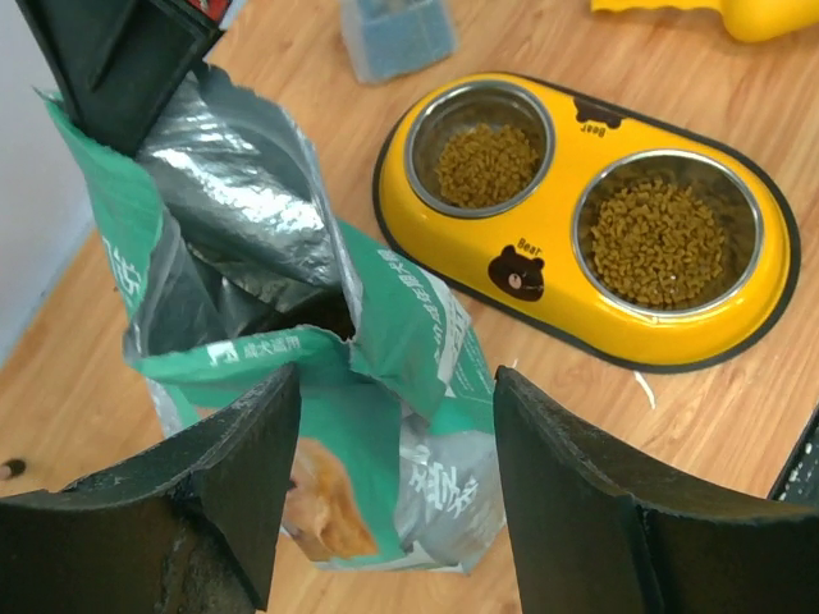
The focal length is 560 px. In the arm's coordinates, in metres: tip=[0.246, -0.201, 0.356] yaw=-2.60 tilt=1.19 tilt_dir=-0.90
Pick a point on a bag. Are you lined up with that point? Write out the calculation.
Bag: at (412, 331)
Going straight down, the gripper lands at: (472, 417)
Gap right in the picture: about -0.005 m
Gap up in the picture: about 0.021 m
Picture right, in the arm's axes = (cos(yaw), sin(yaw)) = (cos(-2.60), sin(-2.60)) = (-0.857, -0.516)
Picture up, in the arm's axes = (-sin(yaw), cos(yaw)) = (0.516, -0.857)
Move = gap right * picture right + gap up * picture up = -0.005 * (-0.857, -0.516) + 0.021 * (0.516, -0.857) = (0.015, -0.015) m
Target = tip + move = (0.246, -0.201) + (0.015, -0.015) = (0.261, -0.216) m
Distance to move = sqrt(0.015^2 + (-0.015)^2) = 0.021 m
Lined up (within 0.02 m)? 0.021 >= 0.02, so no
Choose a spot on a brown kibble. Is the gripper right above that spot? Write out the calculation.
Brown kibble: at (657, 237)
Going straight down, the gripper lands at: (472, 417)
Gap right in the picture: about 0.126 m
Gap up in the picture: about 0.160 m
Picture right, in the arm's axes = (cos(yaw), sin(yaw)) = (cos(-2.60), sin(-2.60)) = (-0.857, -0.516)
Picture up, in the arm's axes = (-sin(yaw), cos(yaw)) = (0.516, -0.857)
Move = gap right * picture right + gap up * picture up = 0.126 * (-0.857, -0.516) + 0.160 * (0.516, -0.857) = (-0.025, -0.202) m
Target = tip + move = (0.246, -0.201) + (-0.025, -0.202) = (0.221, -0.403) m
Distance to move = sqrt((-0.025)^2 + (-0.202)^2) = 0.204 m
Lined up (within 0.02 m)? 0.204 >= 0.02, so no
